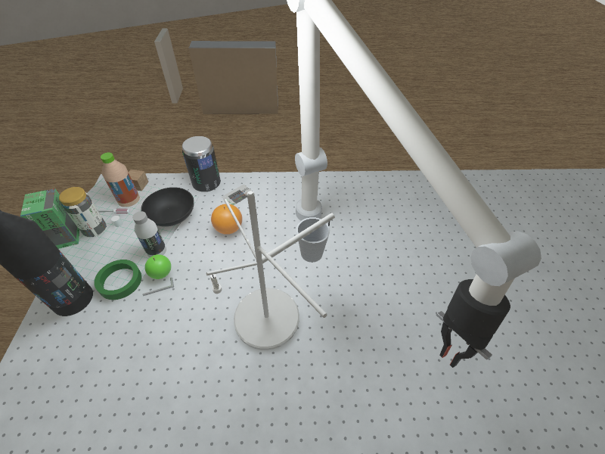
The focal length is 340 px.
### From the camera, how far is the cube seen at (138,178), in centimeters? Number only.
102.8

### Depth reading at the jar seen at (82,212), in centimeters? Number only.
86.0

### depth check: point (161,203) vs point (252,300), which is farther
point (161,203)

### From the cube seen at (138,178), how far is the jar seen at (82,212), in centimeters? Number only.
20.8

